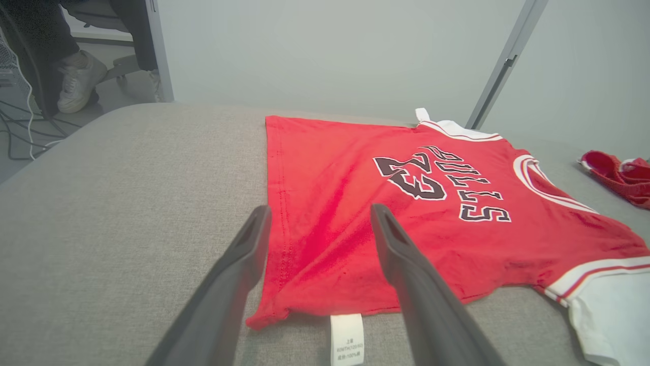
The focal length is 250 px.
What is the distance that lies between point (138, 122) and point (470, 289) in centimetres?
45.6

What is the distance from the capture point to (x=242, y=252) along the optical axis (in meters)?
0.080

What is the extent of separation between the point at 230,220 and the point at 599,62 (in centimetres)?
120.4

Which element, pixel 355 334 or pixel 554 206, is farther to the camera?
pixel 554 206

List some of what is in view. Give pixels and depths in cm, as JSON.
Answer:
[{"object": "garment", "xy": [330, 173], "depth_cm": 28.7}]

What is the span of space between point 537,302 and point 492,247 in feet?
0.180

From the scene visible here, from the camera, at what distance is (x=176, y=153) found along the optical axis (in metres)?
0.299

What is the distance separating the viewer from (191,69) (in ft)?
2.224

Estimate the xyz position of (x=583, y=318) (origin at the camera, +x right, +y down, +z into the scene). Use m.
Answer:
(0.213, 0.114, 0.193)

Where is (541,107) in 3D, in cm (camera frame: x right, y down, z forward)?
(76.4, -25.2, 85.5)

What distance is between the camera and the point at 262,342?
0.163m

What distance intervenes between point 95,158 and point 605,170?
29.79 inches

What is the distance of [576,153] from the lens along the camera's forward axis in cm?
50.5

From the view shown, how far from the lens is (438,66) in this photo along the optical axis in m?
0.743

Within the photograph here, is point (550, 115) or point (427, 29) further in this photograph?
point (550, 115)

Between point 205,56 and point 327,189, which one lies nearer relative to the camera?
point 327,189

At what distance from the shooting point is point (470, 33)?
69.4 cm

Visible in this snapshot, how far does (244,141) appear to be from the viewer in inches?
13.31
